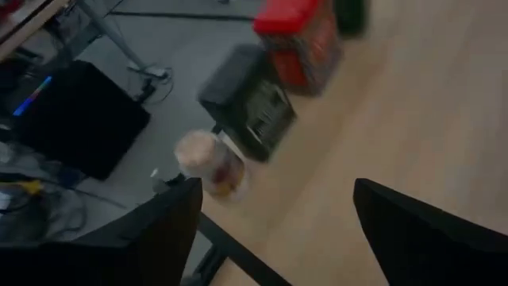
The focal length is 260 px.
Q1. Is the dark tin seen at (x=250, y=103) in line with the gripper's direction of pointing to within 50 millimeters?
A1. Yes.

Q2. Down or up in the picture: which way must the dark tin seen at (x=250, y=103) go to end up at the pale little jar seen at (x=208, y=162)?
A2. Down.

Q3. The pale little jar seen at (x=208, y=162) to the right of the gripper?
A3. No.

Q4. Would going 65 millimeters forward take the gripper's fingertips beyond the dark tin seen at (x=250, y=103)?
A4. No.

